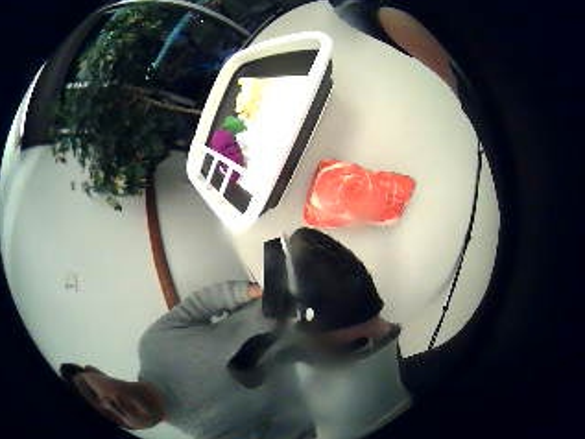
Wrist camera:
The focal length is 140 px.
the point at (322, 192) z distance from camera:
8.1 inches.
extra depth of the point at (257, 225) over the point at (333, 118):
4.5 inches.
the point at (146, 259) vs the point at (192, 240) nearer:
The point at (146, 259).
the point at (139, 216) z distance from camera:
29.0 inches.
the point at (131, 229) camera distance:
25.3 inches.
